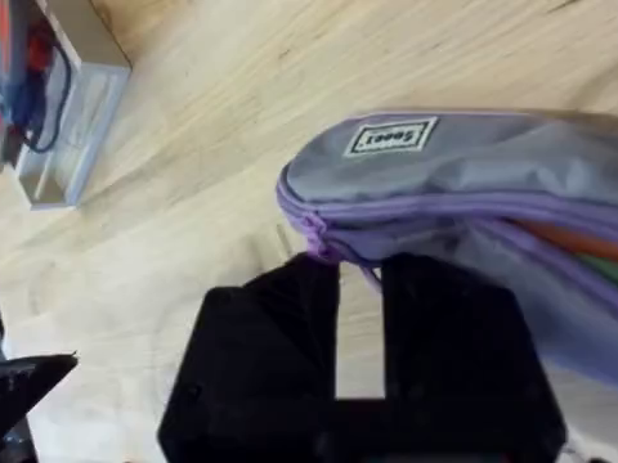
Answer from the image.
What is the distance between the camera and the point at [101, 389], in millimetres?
541 millimetres.
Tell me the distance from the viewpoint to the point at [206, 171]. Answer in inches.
15 inches.
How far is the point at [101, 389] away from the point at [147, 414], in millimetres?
91 millimetres.
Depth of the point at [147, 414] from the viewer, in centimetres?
48 centimetres.
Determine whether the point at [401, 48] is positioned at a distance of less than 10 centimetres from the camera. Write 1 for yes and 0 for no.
0
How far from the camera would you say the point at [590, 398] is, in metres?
0.21 metres.
